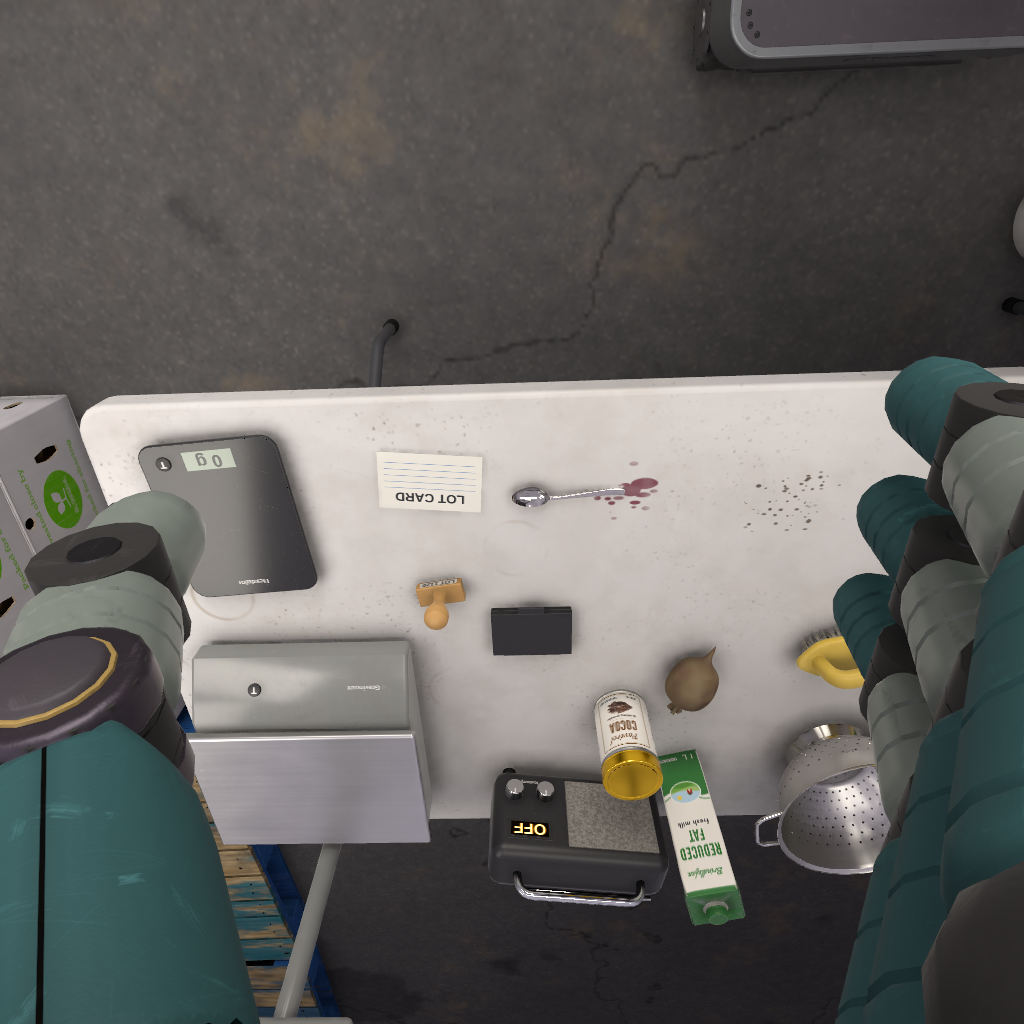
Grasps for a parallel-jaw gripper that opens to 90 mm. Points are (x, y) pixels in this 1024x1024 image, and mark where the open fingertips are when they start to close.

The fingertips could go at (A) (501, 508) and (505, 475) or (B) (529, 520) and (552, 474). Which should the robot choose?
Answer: B

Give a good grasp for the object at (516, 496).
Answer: [[503, 488], [556, 505]]

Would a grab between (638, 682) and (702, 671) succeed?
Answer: No

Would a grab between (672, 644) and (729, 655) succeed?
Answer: No

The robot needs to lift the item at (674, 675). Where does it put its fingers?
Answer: [[659, 689], [722, 674]]

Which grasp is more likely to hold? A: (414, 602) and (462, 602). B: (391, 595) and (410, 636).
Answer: A

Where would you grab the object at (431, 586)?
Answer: [[414, 611], [462, 606]]

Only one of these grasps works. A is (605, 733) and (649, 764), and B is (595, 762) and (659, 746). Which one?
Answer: B

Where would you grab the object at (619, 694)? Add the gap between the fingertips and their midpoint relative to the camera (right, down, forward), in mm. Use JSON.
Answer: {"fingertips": [[597, 765], [662, 757]], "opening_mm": 90, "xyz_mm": [162, 344, 874]}

